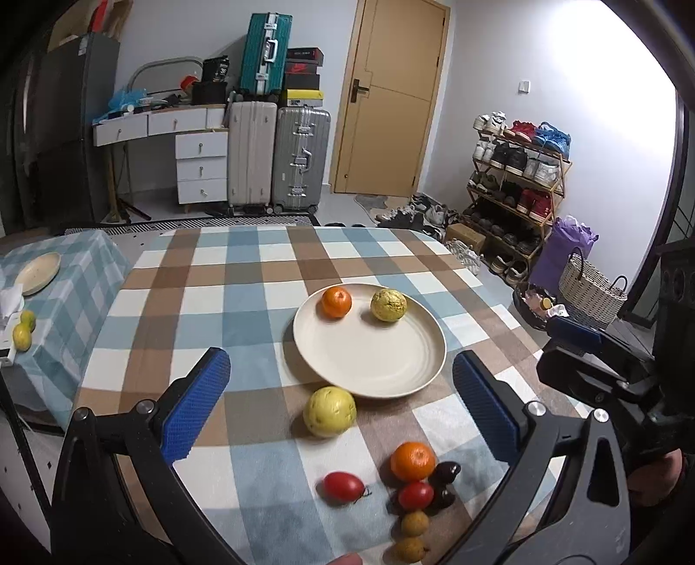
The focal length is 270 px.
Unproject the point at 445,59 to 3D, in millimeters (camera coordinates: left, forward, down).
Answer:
(-1212, 2204, -2485)

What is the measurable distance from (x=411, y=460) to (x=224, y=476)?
21.2 centimetres

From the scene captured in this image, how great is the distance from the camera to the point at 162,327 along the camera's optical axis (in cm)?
37.7

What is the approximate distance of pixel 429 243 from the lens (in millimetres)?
805

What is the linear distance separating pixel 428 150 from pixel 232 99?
7.474 feet

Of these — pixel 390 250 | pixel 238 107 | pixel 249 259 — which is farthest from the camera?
pixel 238 107

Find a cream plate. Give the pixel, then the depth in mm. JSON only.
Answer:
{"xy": [374, 365], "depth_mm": 389}

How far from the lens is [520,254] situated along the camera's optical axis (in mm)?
1683

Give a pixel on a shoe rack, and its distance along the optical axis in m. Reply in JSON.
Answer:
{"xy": [517, 183], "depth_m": 1.728}

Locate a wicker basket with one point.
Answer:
(591,291)

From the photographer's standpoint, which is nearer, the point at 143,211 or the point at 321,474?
the point at 321,474

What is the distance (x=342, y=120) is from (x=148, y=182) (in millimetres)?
2044

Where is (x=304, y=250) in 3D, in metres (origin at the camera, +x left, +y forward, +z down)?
(0.091, 0.653, -0.054)

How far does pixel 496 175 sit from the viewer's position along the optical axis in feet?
6.248

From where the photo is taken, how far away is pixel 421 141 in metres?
2.744

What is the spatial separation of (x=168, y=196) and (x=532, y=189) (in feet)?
10.480

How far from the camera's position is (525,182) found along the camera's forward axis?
163.5cm

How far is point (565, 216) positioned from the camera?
1.490m

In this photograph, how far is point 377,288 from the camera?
0.515 m

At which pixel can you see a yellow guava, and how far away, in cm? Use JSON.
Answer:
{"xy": [388, 305], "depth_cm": 45.1}
